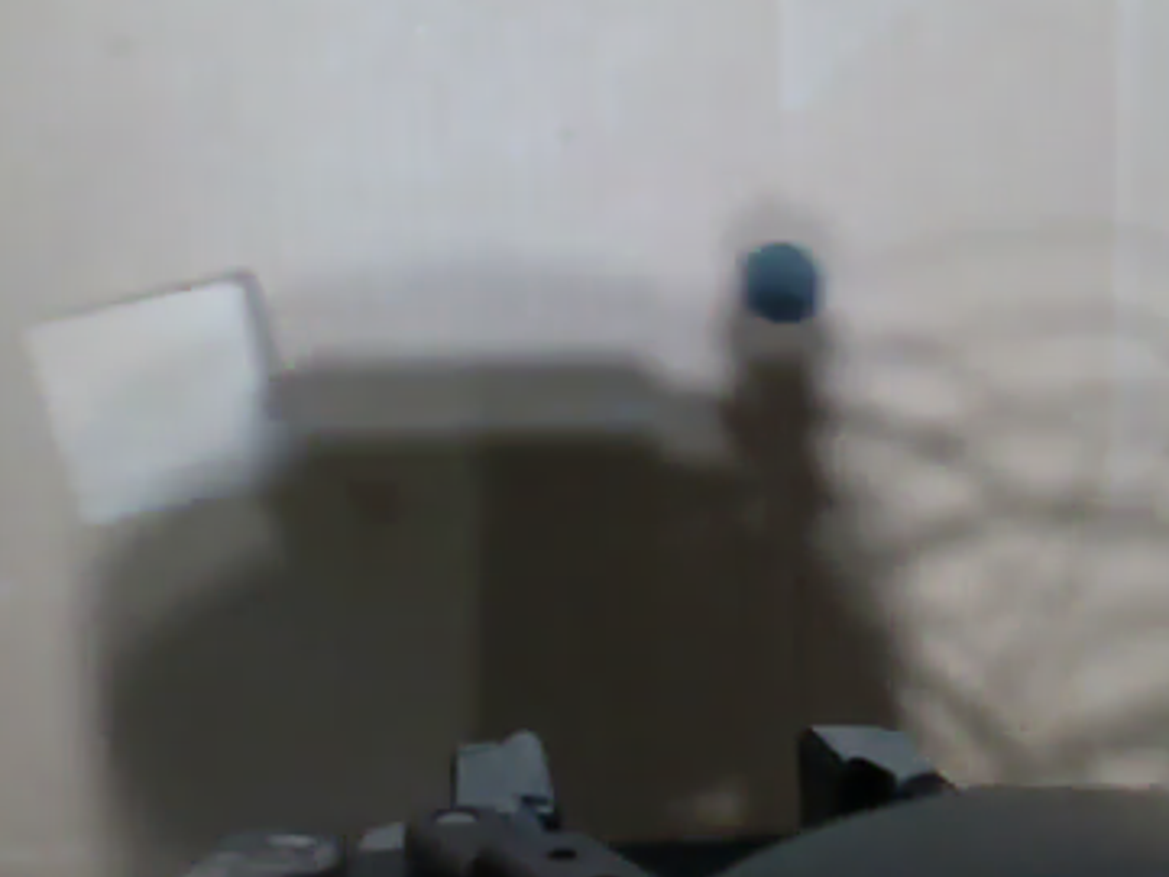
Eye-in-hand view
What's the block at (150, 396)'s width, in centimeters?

5.2 cm wide.

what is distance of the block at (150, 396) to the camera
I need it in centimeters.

I'd say 33.6 cm.

